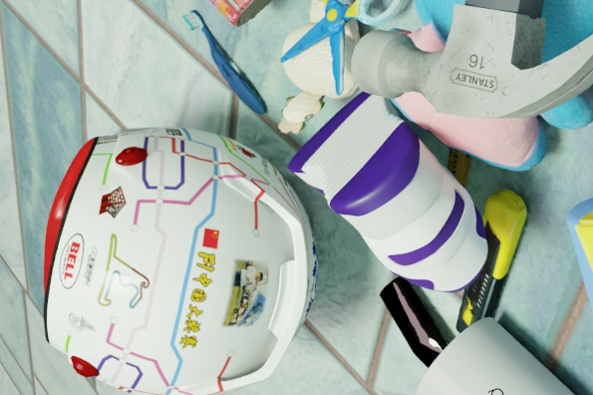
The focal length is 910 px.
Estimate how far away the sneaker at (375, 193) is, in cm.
64.9
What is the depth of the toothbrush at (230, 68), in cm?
87.0
